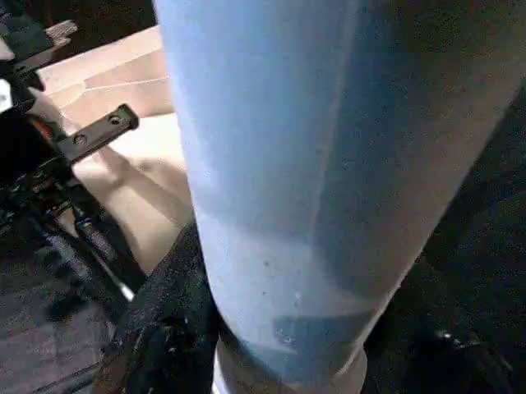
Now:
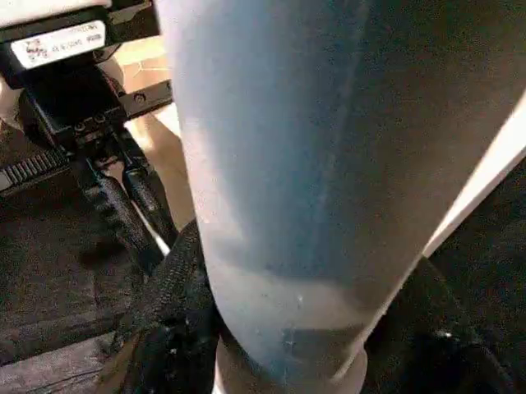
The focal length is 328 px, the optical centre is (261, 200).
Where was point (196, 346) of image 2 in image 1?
on the gripper
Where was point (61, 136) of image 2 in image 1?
out of view
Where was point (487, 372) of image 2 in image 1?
on the gripper
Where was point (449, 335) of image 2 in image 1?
on the gripper
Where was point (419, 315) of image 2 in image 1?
on the gripper
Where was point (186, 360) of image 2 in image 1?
on the gripper
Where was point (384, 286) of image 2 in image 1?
on the gripper
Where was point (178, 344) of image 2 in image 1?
on the gripper
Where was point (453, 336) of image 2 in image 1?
on the gripper
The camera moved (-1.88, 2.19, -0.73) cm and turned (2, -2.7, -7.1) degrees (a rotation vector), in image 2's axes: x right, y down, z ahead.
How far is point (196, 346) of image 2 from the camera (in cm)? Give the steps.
Same point in image 1: it moves with the camera, so can't triangulate
Depth by eye ≈ 7.2 cm
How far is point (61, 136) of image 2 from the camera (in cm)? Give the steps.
Same point in image 1: out of view, so can't triangulate
Depth by eye ≈ 17.6 cm
